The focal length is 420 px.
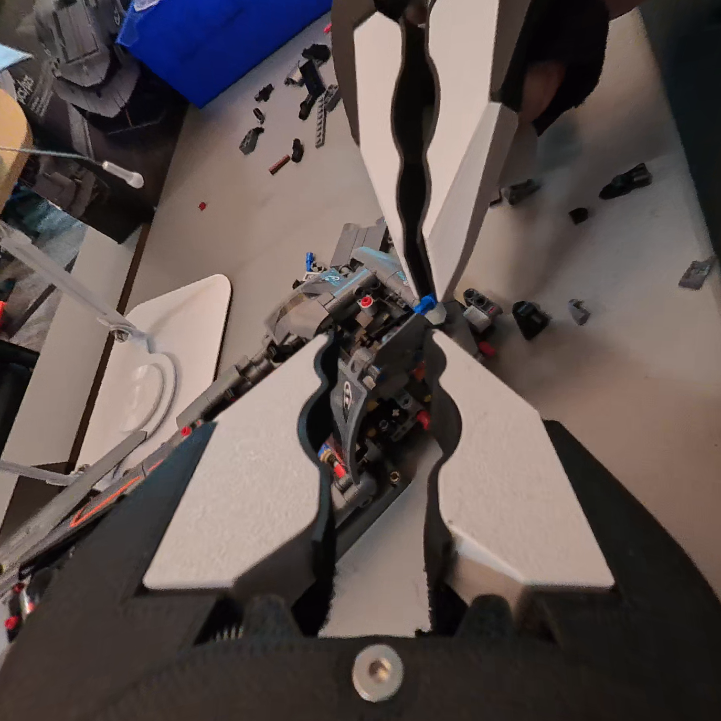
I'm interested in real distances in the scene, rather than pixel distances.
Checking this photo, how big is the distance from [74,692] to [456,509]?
0.06 m

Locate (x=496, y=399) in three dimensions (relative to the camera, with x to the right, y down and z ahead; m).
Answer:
(0.033, 0.009, 0.098)

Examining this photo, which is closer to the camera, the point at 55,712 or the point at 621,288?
the point at 55,712

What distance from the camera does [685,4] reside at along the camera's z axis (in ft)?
0.72

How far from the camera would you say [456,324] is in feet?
0.63

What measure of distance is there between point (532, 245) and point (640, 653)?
0.22 meters

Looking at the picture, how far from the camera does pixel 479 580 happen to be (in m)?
0.06

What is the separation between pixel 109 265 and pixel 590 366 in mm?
562

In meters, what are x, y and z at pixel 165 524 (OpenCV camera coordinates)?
(-0.032, 0.028, 0.072)

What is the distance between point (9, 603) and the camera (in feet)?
0.70

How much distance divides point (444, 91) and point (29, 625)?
16.2cm

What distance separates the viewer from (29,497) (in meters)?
0.44

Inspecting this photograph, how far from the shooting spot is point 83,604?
6.0 centimetres

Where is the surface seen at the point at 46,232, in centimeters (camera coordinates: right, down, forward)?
(-220.3, -89.6, 317.7)

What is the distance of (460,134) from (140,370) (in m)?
0.35

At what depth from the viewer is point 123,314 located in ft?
1.58

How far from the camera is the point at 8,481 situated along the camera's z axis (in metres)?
0.48

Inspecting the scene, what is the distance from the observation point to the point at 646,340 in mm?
185

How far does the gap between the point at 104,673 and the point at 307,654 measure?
1.02 inches
